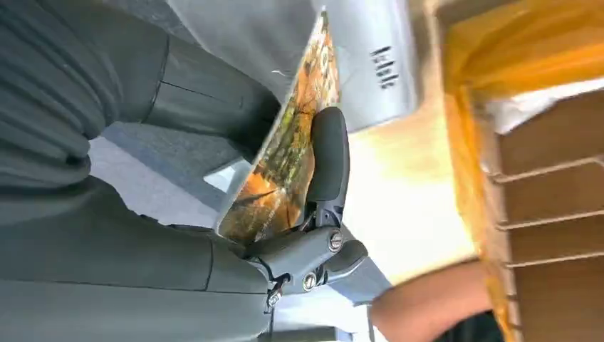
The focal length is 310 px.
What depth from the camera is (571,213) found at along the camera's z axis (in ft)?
0.448

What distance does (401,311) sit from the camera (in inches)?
19.87

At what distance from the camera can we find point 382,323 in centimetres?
51.8

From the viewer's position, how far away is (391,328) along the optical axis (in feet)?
1.665

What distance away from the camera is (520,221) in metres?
0.142

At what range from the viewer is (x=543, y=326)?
0.194m
